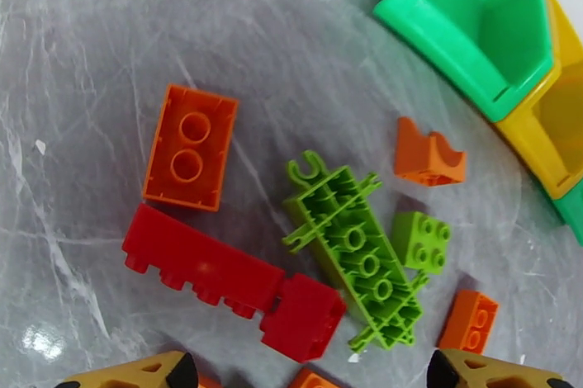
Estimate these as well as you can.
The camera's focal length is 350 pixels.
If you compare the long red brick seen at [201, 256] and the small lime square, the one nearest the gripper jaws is the long red brick.
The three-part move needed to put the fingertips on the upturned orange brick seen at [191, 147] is 53mm to the left, 42mm up and 72mm forward.
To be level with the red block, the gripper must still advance 36mm.
